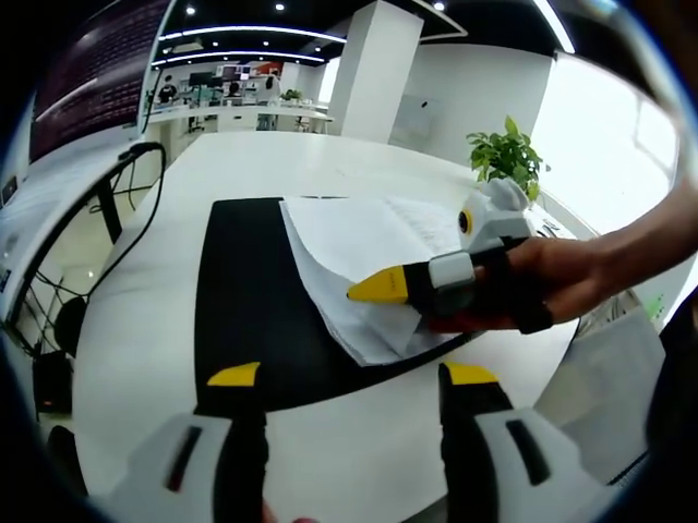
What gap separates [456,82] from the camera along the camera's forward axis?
2.177m

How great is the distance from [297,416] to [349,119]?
3002mm

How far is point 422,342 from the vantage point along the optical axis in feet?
0.663

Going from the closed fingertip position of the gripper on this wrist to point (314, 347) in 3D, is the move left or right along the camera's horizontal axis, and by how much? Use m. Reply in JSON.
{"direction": "left", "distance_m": 0.034}

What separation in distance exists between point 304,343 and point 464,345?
164 mm

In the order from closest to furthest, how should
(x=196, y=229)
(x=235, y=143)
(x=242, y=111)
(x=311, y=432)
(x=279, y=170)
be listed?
(x=311, y=432)
(x=196, y=229)
(x=279, y=170)
(x=235, y=143)
(x=242, y=111)

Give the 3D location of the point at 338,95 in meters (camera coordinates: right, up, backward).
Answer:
(-0.172, 2.195, -2.443)

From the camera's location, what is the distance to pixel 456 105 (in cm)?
230.2

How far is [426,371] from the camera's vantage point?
18.3 cm

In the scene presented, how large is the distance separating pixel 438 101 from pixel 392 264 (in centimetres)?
339.6

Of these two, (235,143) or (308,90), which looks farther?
(308,90)

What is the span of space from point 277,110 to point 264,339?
8.567 ft

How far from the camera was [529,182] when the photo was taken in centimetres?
73.8

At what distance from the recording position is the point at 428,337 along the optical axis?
209 mm

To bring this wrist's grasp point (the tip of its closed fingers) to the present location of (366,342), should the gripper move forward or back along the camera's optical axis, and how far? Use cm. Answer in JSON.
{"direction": "forward", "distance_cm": 7.7}

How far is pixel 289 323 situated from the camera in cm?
19.3

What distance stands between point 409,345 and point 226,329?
16.4cm

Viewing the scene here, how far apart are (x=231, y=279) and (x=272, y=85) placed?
4.725 metres

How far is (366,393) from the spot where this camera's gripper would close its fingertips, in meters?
0.062

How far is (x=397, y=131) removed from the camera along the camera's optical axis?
3.287m

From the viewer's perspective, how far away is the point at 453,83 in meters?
2.219

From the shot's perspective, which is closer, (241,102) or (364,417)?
(364,417)

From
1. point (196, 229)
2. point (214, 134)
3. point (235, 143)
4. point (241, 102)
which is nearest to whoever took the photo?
point (196, 229)

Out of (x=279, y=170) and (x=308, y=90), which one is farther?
(x=308, y=90)

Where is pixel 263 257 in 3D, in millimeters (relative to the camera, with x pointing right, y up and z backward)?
(-100, 5, -249)

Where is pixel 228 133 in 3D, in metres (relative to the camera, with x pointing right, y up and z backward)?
(-0.523, 0.547, -0.763)

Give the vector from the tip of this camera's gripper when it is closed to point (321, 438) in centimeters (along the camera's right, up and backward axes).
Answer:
(-2.5, -6.3, -0.8)
